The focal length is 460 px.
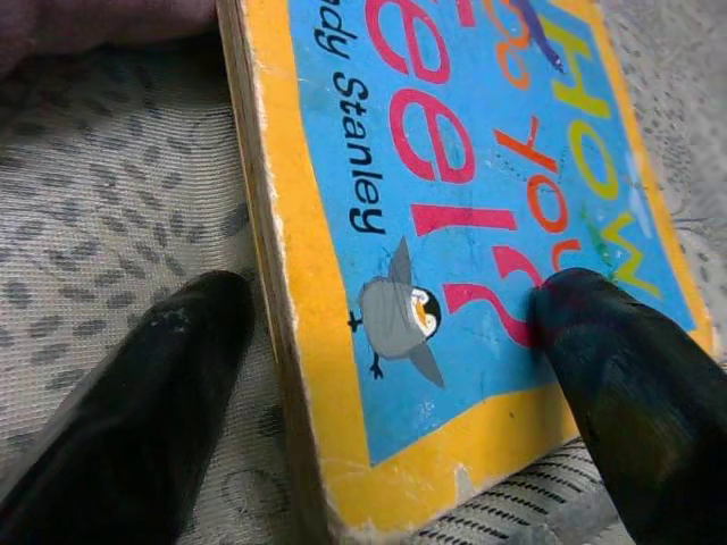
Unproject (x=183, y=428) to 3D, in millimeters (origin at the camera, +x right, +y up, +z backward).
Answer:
(-27, -23, -67)

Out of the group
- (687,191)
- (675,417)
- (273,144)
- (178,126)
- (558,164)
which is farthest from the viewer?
(687,191)

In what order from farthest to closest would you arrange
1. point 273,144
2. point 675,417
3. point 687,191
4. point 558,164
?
point 687,191, point 558,164, point 273,144, point 675,417

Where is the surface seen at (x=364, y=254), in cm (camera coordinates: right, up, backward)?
(-0.1, 0.3, -8.5)

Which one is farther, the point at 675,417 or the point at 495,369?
the point at 495,369

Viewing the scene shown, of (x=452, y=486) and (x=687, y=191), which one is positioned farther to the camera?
(x=687, y=191)

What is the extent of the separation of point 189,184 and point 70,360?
0.046m

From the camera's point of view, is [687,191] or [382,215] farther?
[687,191]

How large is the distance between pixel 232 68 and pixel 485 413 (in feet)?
0.276

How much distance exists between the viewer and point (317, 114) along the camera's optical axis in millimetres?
88

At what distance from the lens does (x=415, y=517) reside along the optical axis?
0.076 metres

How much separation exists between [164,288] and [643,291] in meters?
0.132

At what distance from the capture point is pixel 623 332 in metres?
0.071

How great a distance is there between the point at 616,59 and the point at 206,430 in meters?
0.199

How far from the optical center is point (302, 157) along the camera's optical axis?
0.273 feet

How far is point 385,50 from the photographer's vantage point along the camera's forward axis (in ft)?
0.342

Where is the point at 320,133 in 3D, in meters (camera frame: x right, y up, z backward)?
(-0.009, 0.026, -0.087)

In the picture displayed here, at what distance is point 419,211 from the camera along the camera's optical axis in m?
0.098

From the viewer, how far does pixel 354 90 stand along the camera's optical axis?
95mm

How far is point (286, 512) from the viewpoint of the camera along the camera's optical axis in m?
0.090

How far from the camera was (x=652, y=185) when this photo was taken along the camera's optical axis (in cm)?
16.7

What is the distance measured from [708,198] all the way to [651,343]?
0.547 feet
